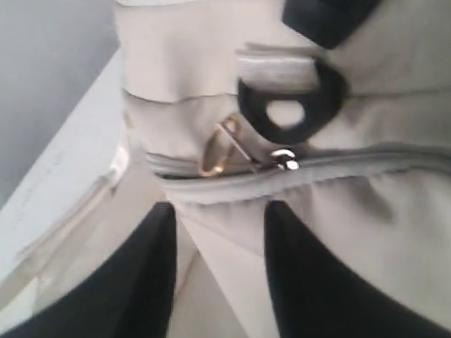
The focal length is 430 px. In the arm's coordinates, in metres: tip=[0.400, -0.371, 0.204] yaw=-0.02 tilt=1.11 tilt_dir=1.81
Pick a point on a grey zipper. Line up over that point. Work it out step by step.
Grey zipper: pixel (322, 167)
Where the gripper would land: (264, 272)
Offset right in the image ≈ 0.025 m
Offset up in the image ≈ 0.034 m
Image right, in the arm's axes = (cos(yaw), sin(yaw)) = (cos(-0.02), sin(-0.02)) = (1.000, -0.020)
Image up, in the arm's axes = (-sin(yaw), cos(yaw)) = (0.020, 1.000)
Move = offset right × image right + offset up × image up = 0.025 × (1.000, -0.020) + 0.034 × (0.020, 1.000) = (0.026, 0.034) m
Goal = tip + move = (0.400, -0.371) + (0.026, 0.034) = (0.426, -0.337) m
Length of the move = √(0.026² + 0.034²) = 0.043 m
Lined up before moving (within 0.02 m)? 0.043 ≥ 0.02, so no
